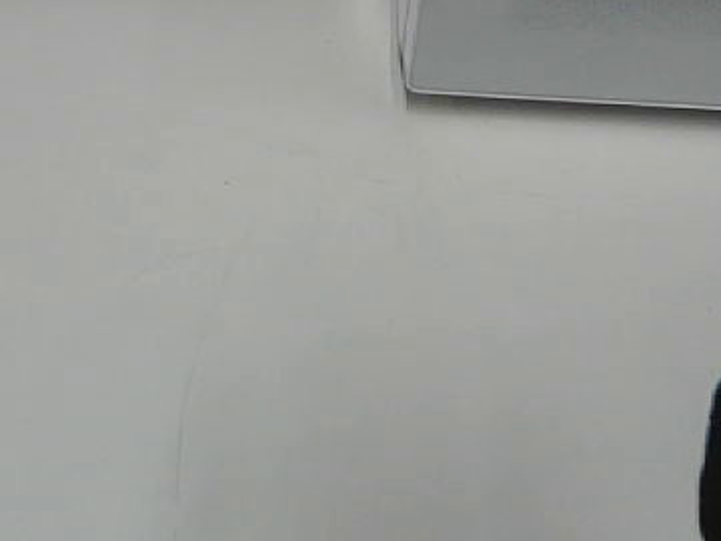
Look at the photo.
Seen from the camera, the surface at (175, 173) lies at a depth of 48.9 cm.
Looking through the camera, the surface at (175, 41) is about 55.6 cm away.
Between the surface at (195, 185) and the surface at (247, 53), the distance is 10.8 cm.
